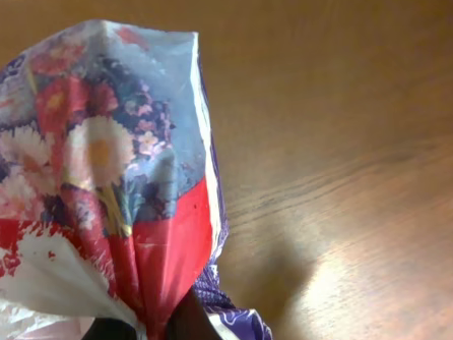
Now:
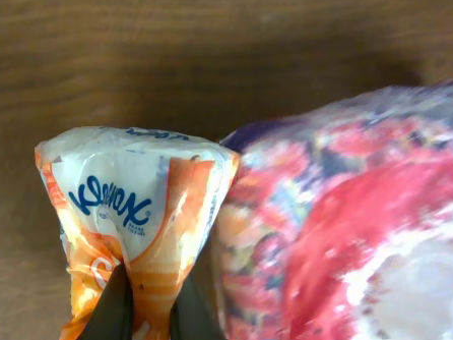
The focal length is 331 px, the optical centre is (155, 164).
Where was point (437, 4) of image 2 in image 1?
[208, 38]
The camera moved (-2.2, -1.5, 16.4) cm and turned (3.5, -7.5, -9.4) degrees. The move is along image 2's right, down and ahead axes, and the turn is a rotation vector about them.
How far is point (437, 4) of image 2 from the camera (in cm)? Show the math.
In image 1: (208, 38)
Lens distortion: small
With the camera's turn undone = (208, 38) rotated by (-3.5, 7.5, 9.4) degrees = (271, 71)
Parallax in x = 271 - 437 = -166 px
Pixels from centre = 271 - 155 = 116 px
Depth = (focal length · move right - pixels from centre · move ahead) / parallax = (331 · (-2.2) - 116 · 16.4) / (-166) = (-728.2 - 1902.4) / (-166) = -2630.6 / (-166) = 15.8 cm
